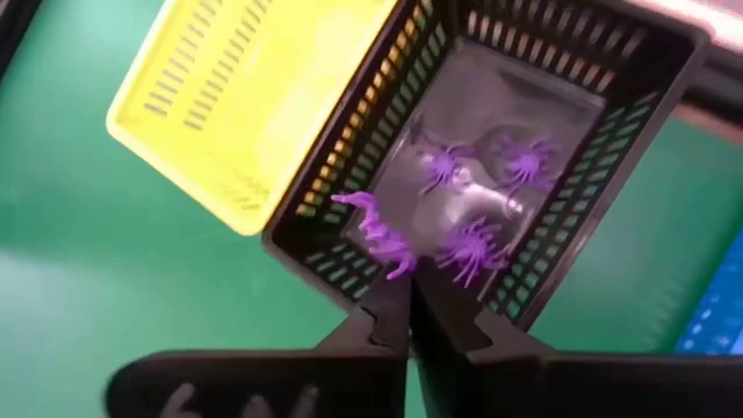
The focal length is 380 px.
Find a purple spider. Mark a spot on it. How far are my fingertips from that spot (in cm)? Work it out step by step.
Where the fingertips would meet: pixel (409, 274), depth ≈ 10.9 cm
Purple spider: pixel (468, 250), depth ≈ 18.3 cm
Ahead = object depth − fingertip depth = 18.3 − 10.9 = 7.4 cm
Right of the fingertips ≈ 3.6 cm
Down from the fingertips ≈ 0.1 cm
Straight-line distance = √(ahead² + right² + down²) = √(7.4² + 3.6² + 0.1²) = 8.2 cm
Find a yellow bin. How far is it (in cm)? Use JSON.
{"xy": [246, 64], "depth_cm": 23.7}
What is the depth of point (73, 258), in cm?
29.6
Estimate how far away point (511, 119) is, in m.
0.185
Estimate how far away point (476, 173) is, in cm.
18.7
